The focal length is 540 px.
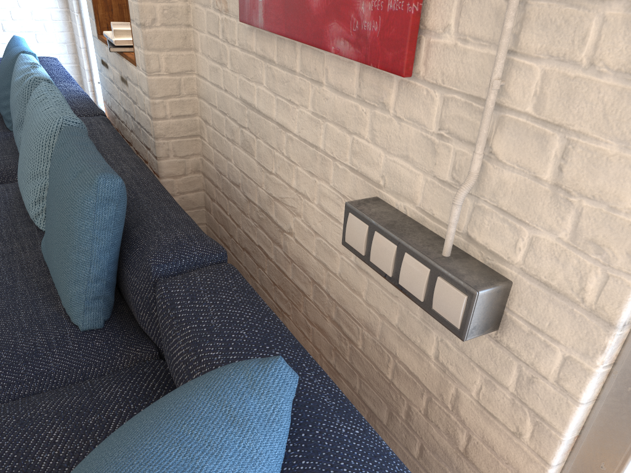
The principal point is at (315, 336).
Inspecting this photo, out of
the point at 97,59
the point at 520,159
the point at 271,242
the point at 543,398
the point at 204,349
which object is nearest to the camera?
the point at 520,159

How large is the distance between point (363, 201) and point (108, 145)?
127cm

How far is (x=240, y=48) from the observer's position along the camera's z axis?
157cm

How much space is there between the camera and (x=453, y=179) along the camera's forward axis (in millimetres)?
949

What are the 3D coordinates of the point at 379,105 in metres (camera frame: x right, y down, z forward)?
(0.13, -0.46, 1.08)

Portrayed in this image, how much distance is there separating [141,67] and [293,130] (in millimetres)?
861

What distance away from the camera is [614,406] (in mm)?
821

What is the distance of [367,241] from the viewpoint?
3.59ft

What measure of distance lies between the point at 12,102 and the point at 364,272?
2122 millimetres

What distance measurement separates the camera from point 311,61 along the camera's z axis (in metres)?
1.26

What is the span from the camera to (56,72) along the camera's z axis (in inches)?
116

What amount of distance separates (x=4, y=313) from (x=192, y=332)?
26.9 inches

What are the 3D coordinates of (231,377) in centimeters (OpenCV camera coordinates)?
(-14, 7, 88)

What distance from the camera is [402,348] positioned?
4.02 ft

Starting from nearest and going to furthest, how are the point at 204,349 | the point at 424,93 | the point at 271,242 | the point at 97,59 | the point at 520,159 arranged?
1. the point at 520,159
2. the point at 424,93
3. the point at 204,349
4. the point at 271,242
5. the point at 97,59

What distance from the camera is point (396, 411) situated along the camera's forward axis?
1.32 metres

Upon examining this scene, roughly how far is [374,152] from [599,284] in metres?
0.56

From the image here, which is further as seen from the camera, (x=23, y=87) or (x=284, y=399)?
(x=23, y=87)

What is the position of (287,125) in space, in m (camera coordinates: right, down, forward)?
(-0.08, -0.57, 1.44)

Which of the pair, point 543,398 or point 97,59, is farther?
point 97,59

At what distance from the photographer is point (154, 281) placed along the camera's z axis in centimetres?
133

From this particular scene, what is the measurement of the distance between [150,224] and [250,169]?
427 millimetres

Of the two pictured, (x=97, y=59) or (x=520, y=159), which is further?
(x=97, y=59)
